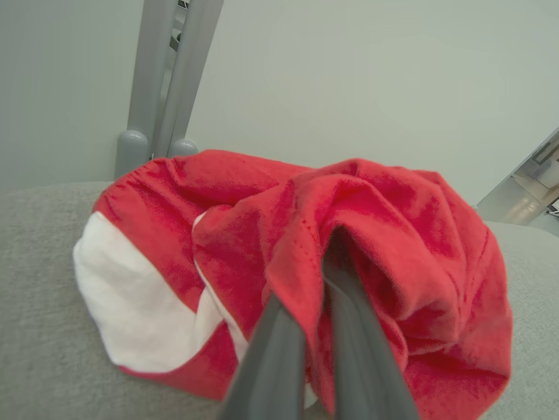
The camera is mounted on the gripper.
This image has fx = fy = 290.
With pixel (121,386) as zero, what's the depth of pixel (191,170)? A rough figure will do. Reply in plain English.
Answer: Pixel (191,170) is more remote from the camera than pixel (121,386) by 5cm.
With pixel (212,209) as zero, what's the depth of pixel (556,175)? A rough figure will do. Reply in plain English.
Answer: Pixel (556,175) is more remote from the camera than pixel (212,209) by 268cm.
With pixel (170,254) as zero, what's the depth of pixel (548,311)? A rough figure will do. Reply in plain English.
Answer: Pixel (548,311) is more remote from the camera than pixel (170,254) by 11cm.
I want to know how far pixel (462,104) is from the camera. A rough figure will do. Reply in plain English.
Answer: From where the picture was taken, pixel (462,104) is about 59cm away.
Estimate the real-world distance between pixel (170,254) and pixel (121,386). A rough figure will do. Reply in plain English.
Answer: The distance separating pixel (170,254) and pixel (121,386) is roughly 6cm.
